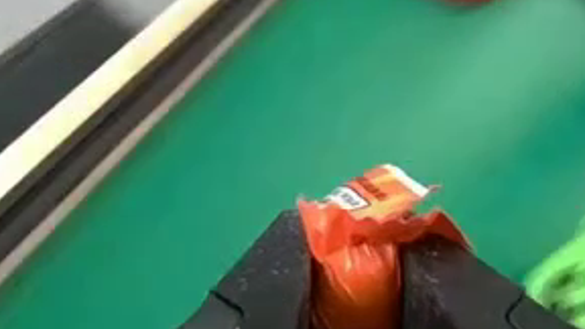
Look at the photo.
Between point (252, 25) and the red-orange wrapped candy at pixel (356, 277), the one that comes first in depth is the red-orange wrapped candy at pixel (356, 277).
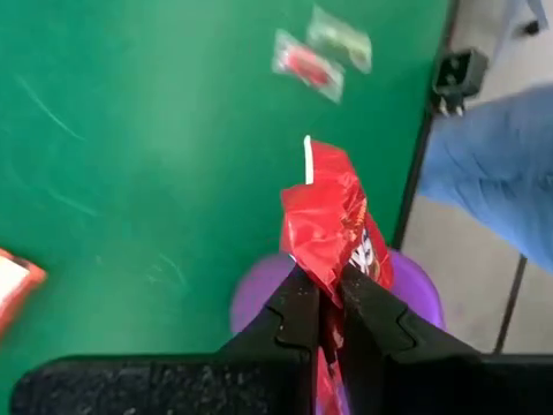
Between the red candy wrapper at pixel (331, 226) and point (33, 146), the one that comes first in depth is the red candy wrapper at pixel (331, 226).
